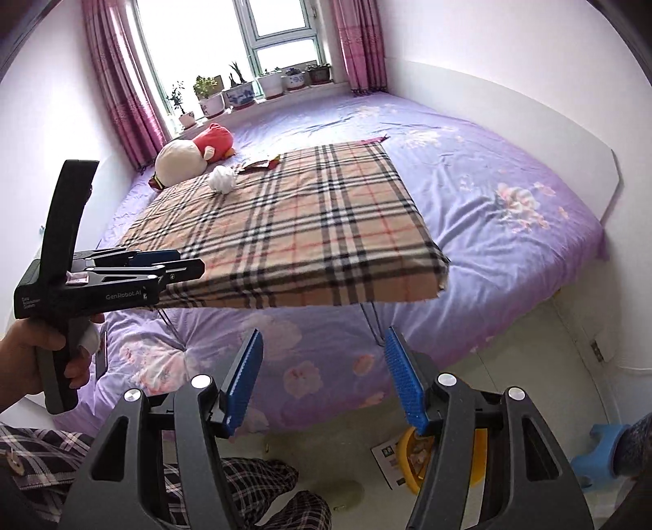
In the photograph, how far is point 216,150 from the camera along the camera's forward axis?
118.0 centimetres

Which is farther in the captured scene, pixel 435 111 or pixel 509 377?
pixel 435 111

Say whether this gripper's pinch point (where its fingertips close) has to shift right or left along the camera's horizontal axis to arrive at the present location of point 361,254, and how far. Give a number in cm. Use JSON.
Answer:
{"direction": "right", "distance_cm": 3.3}

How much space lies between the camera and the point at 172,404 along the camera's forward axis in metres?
0.067

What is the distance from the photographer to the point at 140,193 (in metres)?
1.241

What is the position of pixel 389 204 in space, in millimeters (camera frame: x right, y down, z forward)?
(78, -79, 294)

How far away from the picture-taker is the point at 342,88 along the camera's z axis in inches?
64.30

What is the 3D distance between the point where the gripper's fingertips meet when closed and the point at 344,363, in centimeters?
33.5

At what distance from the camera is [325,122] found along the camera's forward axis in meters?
1.344

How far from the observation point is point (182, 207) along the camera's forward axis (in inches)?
16.77

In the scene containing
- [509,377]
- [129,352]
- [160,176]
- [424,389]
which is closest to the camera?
[424,389]

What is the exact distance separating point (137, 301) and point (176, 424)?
11.1cm

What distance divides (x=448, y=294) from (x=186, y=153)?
51.86 inches

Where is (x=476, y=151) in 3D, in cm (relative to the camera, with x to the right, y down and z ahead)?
(65.1, -50.5, 84.9)

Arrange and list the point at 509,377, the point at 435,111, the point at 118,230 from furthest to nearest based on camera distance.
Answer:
the point at 435,111
the point at 118,230
the point at 509,377

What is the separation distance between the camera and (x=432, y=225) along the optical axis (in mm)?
628

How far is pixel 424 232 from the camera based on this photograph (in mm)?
246

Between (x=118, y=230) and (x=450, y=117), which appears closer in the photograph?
(x=118, y=230)

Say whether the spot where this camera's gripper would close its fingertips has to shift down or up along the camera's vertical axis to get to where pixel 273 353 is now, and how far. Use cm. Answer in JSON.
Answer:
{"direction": "down", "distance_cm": 12.6}

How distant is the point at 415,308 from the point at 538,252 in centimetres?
39.3

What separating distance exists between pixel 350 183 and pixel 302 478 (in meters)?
0.899

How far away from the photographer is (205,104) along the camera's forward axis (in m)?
1.431

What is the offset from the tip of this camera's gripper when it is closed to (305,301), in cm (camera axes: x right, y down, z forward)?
(-2.1, -0.3, 12.0)

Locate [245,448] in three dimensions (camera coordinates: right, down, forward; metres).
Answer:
(-0.297, 0.666, 0.721)

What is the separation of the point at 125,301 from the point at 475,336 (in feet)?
1.867

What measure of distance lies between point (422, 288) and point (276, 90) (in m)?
1.969

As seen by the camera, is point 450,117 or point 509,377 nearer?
point 509,377
